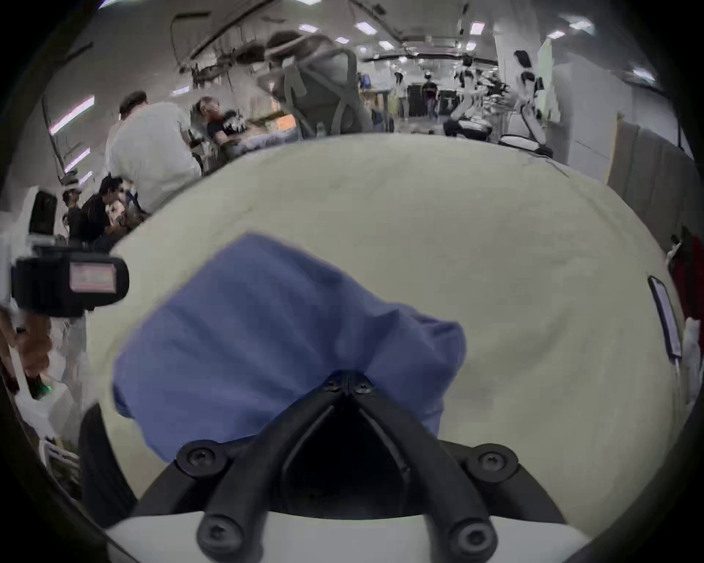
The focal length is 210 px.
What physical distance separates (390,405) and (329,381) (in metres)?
0.03

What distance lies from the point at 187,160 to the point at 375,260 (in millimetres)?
1310

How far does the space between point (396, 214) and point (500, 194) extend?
0.623ft

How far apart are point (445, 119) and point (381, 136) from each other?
119.30 inches

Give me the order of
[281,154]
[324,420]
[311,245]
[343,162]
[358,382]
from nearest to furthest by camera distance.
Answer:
[324,420]
[358,382]
[311,245]
[343,162]
[281,154]

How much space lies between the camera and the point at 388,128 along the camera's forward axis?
1.14m

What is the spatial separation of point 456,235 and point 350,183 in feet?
0.66

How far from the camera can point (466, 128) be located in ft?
7.37

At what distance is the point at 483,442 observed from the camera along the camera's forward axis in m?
0.08

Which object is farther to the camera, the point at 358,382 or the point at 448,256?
the point at 448,256

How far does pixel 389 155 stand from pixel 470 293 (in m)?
0.41

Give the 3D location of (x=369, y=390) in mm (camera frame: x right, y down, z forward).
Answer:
(7, 47, 82)

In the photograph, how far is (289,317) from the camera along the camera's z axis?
0.10 metres

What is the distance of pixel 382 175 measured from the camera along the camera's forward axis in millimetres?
332

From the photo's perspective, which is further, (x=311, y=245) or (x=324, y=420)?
(x=311, y=245)

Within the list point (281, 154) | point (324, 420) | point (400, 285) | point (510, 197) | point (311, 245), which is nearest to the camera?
point (324, 420)

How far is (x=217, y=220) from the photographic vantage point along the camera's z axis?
316 mm

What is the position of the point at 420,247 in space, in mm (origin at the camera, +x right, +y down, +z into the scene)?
(65, -32, 191)

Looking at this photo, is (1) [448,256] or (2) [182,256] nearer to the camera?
(1) [448,256]

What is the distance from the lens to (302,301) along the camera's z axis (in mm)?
103

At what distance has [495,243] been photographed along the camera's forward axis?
7.24 inches

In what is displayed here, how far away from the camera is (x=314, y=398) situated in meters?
0.08

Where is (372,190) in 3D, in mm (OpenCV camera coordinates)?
(30, -137, 293)
